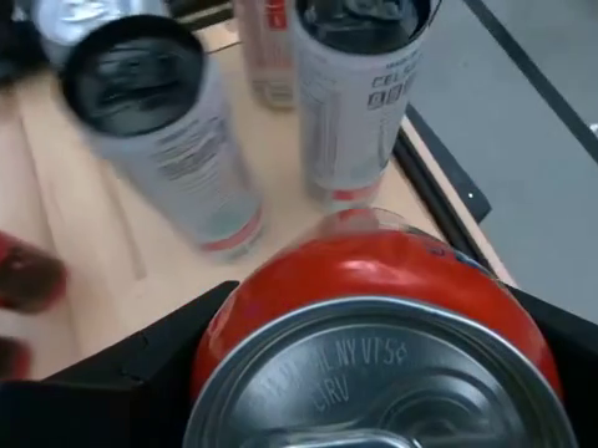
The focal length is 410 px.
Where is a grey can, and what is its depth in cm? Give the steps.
Pixel: (371, 372)
Edge pixels: (214, 372), (537, 372)
Size in pixels = 537 − 214 = 323 px
Physical size ≈ 4.9 cm
Depth = focal length × physical size ÷ size in pixels = 410 × 4.9 ÷ 323 = 6.2 cm
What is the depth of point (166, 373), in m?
0.064
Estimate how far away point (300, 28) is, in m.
0.160
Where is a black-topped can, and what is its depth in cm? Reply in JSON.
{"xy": [358, 36], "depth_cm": 15.7}
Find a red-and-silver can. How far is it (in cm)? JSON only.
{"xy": [374, 347], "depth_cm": 6.1}
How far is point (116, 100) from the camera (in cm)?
14.5
